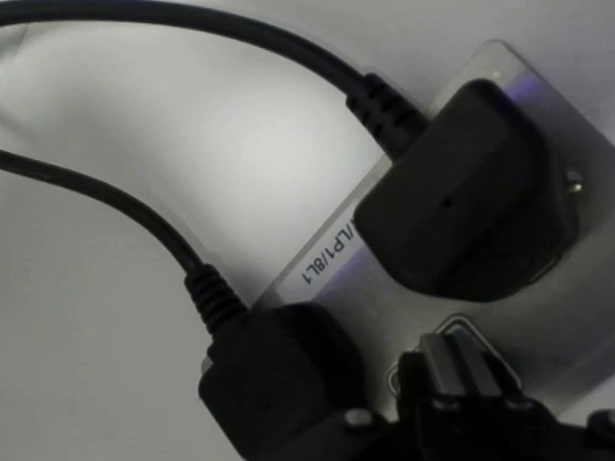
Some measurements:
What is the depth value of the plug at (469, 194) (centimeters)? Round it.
The plug at (469, 194) sits about 14 cm away.
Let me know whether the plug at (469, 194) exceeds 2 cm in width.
yes
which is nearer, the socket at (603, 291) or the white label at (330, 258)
That's the socket.
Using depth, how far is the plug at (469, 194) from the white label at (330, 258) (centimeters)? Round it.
About 6 cm apart.
